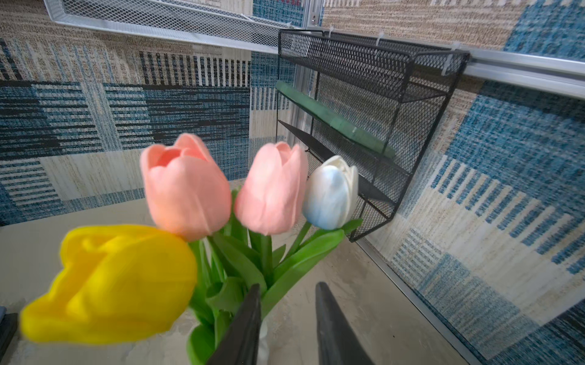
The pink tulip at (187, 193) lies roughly 6.3 cm from the fingertips.
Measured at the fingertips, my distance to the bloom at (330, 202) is 5.2 cm.
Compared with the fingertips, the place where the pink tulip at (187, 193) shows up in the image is higher.
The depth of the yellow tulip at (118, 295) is 5.4 cm.
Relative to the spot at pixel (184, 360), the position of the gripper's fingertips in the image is higher.
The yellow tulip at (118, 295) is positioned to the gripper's left.
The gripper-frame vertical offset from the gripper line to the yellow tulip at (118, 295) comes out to 3.8 cm up.
